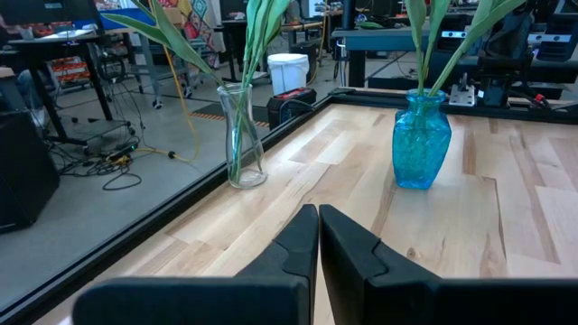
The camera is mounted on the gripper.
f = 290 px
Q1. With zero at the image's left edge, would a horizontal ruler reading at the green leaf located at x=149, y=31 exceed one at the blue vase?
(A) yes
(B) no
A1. B

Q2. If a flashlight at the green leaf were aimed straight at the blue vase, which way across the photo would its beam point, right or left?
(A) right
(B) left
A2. A

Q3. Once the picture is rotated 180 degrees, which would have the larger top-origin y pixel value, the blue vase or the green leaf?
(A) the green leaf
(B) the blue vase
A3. A

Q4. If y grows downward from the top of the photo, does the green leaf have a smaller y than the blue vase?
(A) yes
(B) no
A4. A

